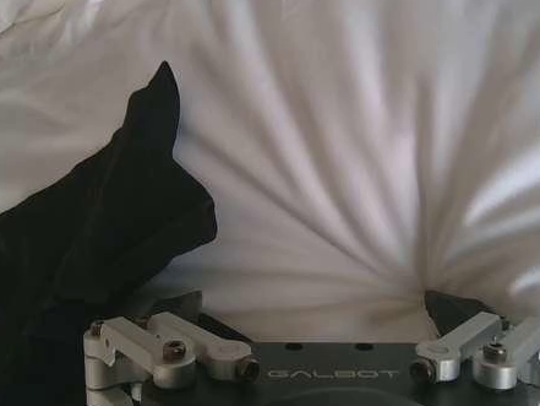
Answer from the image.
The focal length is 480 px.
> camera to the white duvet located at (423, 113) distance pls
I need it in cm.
Roughly 20.4 cm
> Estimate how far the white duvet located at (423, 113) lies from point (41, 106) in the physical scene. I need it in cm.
Roughly 40.7 cm
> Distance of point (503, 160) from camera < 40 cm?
Yes
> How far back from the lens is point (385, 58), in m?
Roughly 0.223 m
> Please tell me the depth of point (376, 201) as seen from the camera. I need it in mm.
Roughly 204 mm
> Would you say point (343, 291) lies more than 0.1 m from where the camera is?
Yes
